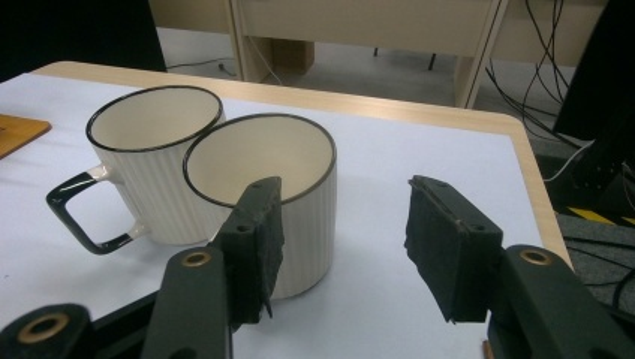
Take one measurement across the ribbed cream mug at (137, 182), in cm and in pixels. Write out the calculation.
Actual span ≈ 10.3 cm
Edge pixels: (127, 95), (144, 233)
Apparent span = √((144 - 127)² + (233 - 95)²) = 139 px
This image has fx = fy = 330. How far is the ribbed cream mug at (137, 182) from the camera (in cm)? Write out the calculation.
Distance = focal length · actual span / apparent span = 330 · 10.3 / 139 = 24.5 cm
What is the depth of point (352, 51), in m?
2.39
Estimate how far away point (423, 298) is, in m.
0.22
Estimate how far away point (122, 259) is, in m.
0.25
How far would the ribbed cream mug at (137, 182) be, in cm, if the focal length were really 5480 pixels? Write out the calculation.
Distance = focal length · actual span / apparent span = 5480 · 10.3 / 139 = 406.1 cm
